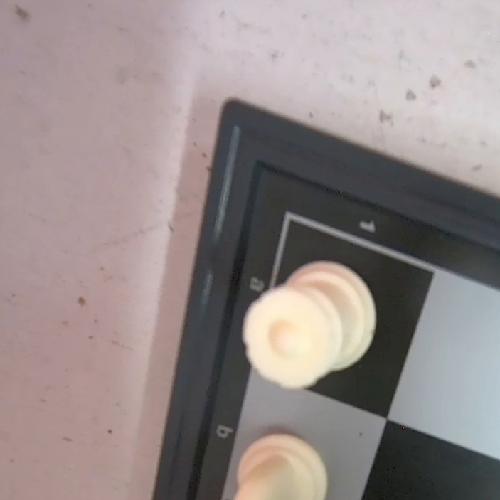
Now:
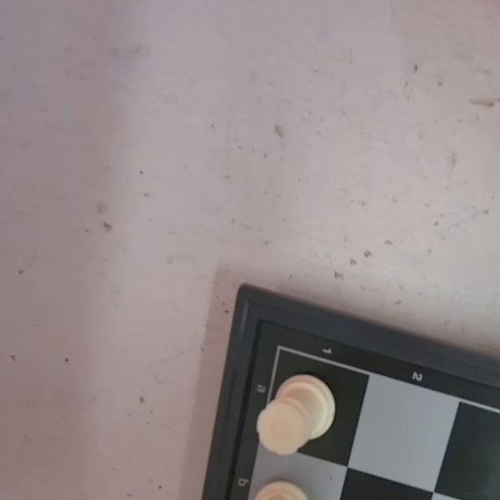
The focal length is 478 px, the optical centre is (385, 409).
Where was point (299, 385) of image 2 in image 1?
[320, 277]
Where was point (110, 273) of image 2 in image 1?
[30, 96]
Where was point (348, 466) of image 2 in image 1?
[389, 417]
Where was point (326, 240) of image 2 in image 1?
[370, 54]
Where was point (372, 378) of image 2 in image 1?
[437, 278]
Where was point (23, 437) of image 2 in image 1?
out of view
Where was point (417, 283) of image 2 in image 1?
out of view
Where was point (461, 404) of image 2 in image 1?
out of view
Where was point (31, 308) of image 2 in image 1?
out of view
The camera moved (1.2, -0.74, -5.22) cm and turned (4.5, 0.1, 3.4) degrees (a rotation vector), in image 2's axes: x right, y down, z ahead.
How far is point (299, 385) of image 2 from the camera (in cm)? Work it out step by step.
In image 1: (320, 277)
Lens distortion: small, but non-square pixels can throw off triangulation
Estimated depth ~ 13.3 cm
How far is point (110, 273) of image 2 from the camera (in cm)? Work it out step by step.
In image 1: (30, 96)
Lens distortion: small, but non-square pixels can throw off triangulation
Estimated depth ~ 15.8 cm
